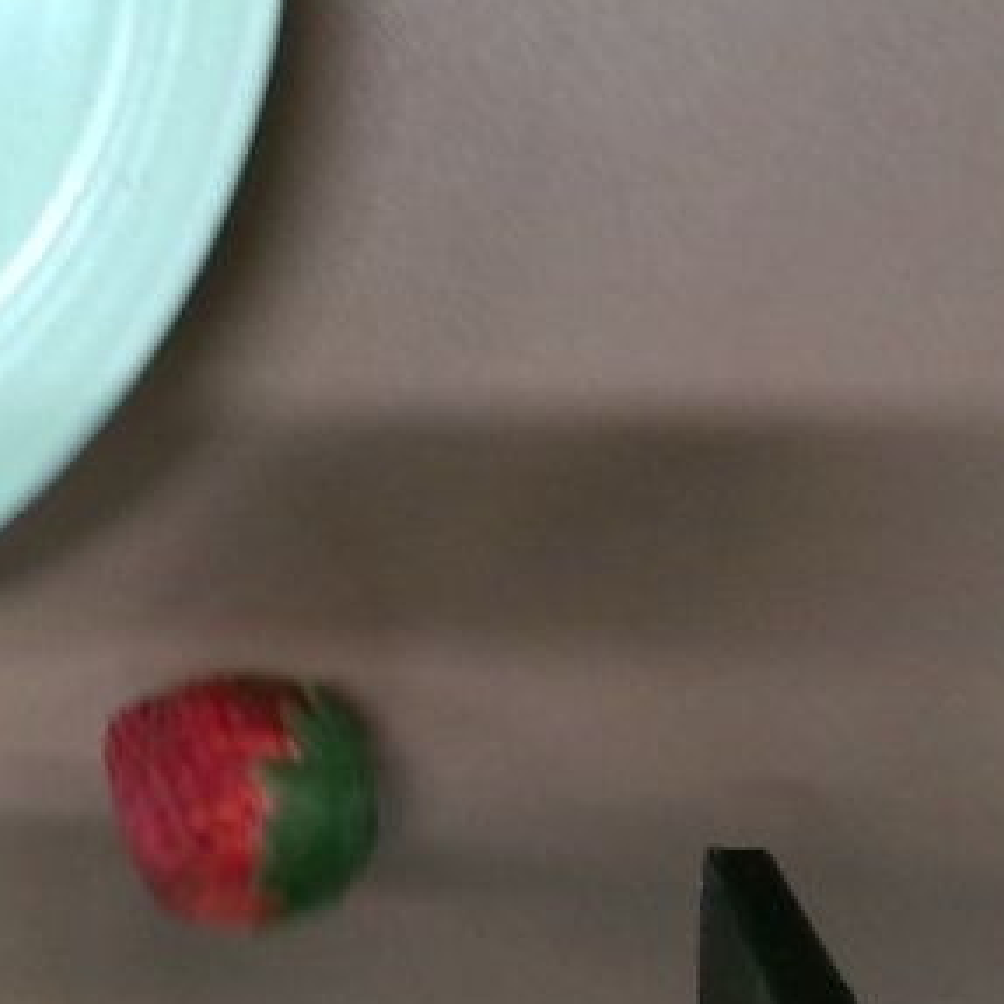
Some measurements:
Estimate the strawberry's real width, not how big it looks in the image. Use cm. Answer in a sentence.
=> Edge to edge, the strawberry spans 3.2 cm.
